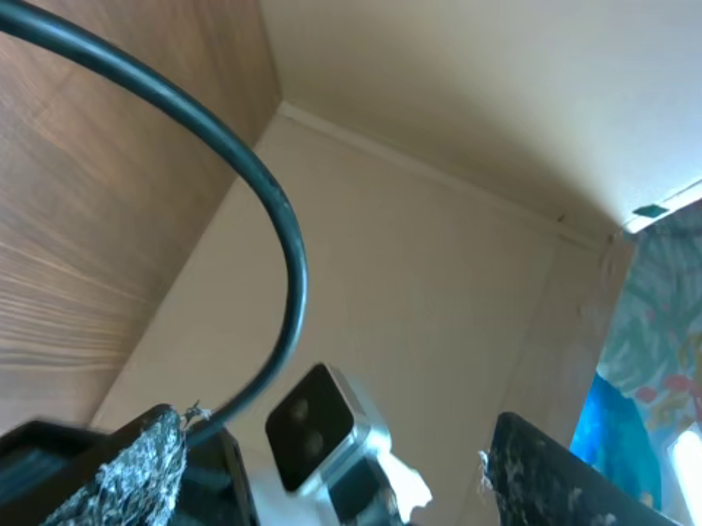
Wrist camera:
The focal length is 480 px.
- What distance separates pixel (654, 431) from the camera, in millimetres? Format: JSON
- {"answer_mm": 2194}
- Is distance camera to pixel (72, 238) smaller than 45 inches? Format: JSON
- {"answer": true}
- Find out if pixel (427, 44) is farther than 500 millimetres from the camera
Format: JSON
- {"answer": true}
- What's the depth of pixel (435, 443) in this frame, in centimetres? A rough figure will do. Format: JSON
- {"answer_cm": 83}
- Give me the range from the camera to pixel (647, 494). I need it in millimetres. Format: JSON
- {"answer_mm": 2119}
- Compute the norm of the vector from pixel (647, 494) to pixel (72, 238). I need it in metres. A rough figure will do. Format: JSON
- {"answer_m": 2.51}
